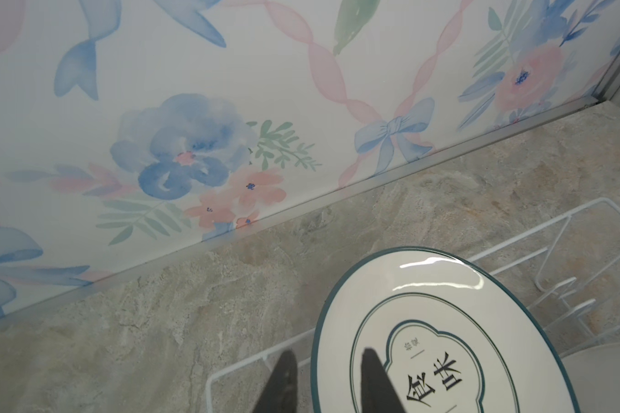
the plate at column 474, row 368 separation from fingertips (cm) = 21.3
